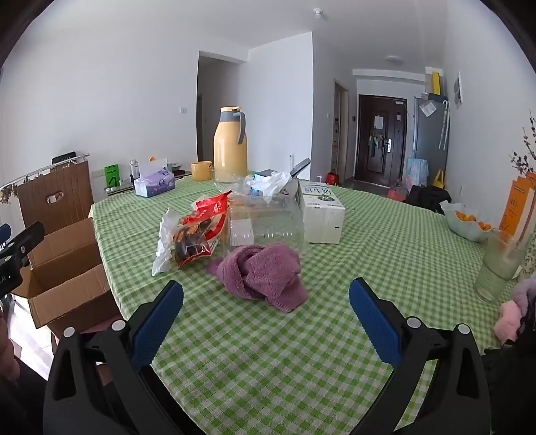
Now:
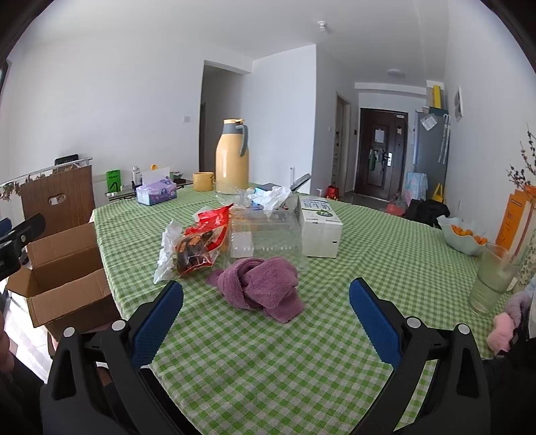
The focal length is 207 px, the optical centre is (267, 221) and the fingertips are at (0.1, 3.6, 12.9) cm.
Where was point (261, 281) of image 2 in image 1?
[262, 270]
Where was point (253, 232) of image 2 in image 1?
[253, 218]
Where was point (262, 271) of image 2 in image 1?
[263, 258]
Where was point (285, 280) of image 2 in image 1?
[287, 268]
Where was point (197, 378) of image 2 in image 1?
[198, 373]
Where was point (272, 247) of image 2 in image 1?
[273, 234]
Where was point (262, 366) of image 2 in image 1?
[265, 359]
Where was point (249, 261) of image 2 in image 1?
[249, 248]
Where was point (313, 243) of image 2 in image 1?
[315, 228]
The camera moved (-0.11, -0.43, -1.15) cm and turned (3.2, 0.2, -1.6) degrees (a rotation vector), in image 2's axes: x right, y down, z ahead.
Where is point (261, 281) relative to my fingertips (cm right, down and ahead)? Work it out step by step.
Match in image 1: (262, 270)
Lens distortion: small
Corrected for the turn = (262, 270) rotated by (-3.2, -0.2, 1.6) degrees = (260, 282)
Disparity in x = 260 - 261 = -1 px, too small to triangulate
Depth by eye ≈ 22.1 cm
Right of the camera ≈ -0.6 cm
Down from the camera ≈ 6.6 cm
From the fingertips = (right, down, depth) - fingertips = (-0.6, 6.6, 22.1) - (0.1, 3.6, 12.9) = (-0.7, 3.0, 9.2) cm
Between the fingers? no
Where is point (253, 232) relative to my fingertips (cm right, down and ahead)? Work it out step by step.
Match in image 1: (253, 218)
Lens distortion: small
Corrected for the turn = (253, 218) rotated by (-3.2, -0.2, 1.6) degrees = (252, 229)
Disparity in y = 229 - 232 = -3 px, too small to triangulate
Depth by eye ≈ 33.6 cm
Right of the camera = (x - centre x) × depth / focal length = (253 - 267) × 33.6 / 207 = -2.3 cm
Down from the camera = (y - centre y) × depth / focal length = (232 - 221) × 33.6 / 207 = 1.8 cm
From the fingertips = (right, down, depth) - fingertips = (-2.3, 1.8, 33.6) - (0.1, 3.6, 12.9) = (-2.4, -1.8, 20.7) cm
Between the fingers? no
